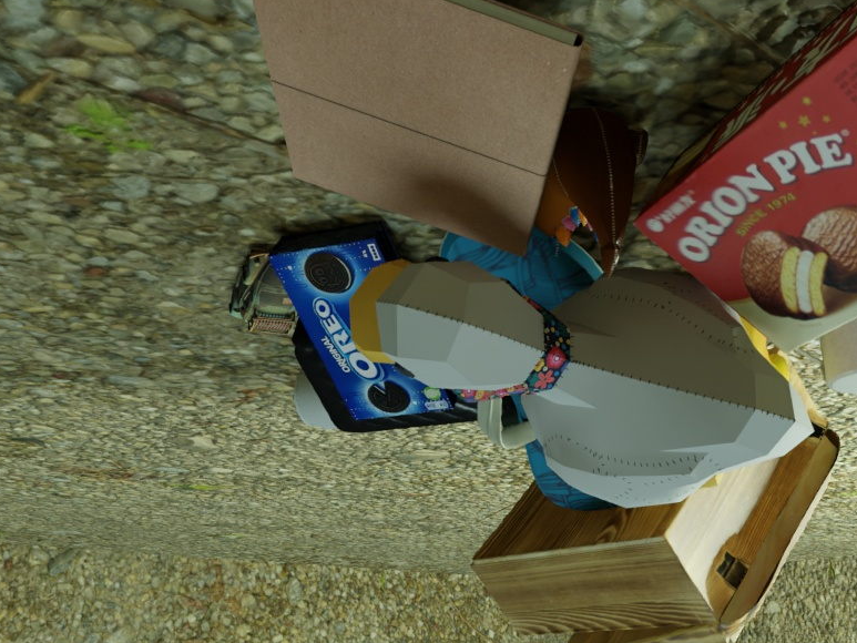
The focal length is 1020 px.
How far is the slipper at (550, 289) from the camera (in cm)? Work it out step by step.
Edges: (469, 239), (585, 511)
Actual size across the view ≈ 21.3 cm
Size in pixels = sqrt((585 - 469)^2 + (511 - 239)^2) = 296 px
Distance = focal length * actual size / size in pixels = 1020 * 21.3 / 296 = 73.4 cm
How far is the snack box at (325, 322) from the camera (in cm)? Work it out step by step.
Edges: (320, 230), (406, 417)
Actual size across the view ≈ 14.4 cm
Size in pixels = sqrt((406 - 320)^2 + (417 - 230)^2) = 206 px
Distance = focal length * actual size / size in pixels = 1020 * 14.4 / 206 = 71.3 cm
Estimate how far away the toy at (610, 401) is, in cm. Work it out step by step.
Edges: (364, 354), (778, 369)
Actual size across the view ≈ 23.8 cm
Size in pixels = sqrt((778 - 364)^2 + (369 - 354)^2) = 414 px
Distance = focal length * actual size / size in pixels = 1020 * 23.8 / 414 = 58.6 cm
